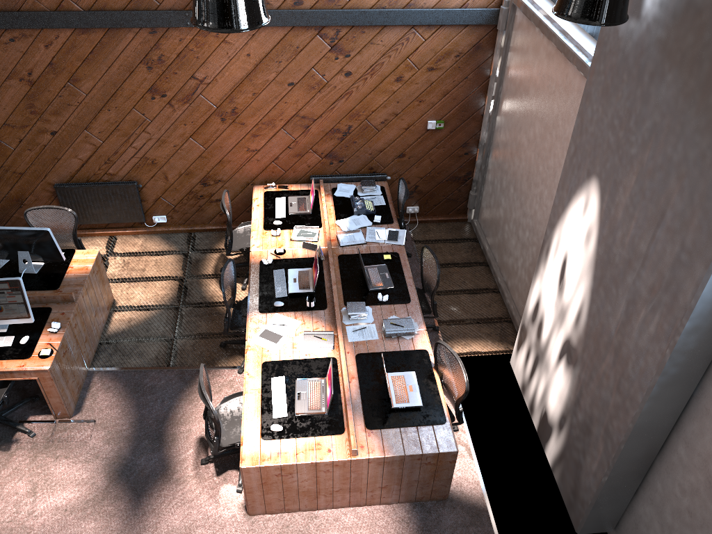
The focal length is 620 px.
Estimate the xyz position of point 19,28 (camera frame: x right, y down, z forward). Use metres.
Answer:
(-3.55, -2.52, 6.52)

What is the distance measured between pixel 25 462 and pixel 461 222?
235 inches

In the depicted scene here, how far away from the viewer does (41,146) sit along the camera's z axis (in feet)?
24.4

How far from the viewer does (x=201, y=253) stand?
26.3ft

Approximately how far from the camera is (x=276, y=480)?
4947 millimetres

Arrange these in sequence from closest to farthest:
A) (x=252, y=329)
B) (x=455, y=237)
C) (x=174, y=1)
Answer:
1. (x=252, y=329)
2. (x=174, y=1)
3. (x=455, y=237)

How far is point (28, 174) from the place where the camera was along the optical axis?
25.1 ft

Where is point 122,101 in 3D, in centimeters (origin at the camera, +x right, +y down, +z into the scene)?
(-272, -192, 718)

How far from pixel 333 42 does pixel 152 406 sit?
440 cm

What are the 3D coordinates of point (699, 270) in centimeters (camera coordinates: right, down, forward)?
(188, 2, 337)

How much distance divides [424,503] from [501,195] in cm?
382

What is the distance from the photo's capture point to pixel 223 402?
219 inches

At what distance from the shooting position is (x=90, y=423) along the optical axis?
5917 millimetres

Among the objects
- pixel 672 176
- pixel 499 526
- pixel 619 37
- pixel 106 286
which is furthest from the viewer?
pixel 106 286

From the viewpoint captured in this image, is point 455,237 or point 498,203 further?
point 455,237

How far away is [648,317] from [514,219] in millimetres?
3339

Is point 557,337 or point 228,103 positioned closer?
point 557,337

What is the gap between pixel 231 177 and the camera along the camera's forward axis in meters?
7.97

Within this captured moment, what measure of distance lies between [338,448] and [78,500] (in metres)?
2.35

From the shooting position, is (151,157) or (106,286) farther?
(151,157)

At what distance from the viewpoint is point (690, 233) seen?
3.43m

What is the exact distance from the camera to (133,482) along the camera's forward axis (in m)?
5.47

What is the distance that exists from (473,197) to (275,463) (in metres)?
4.87
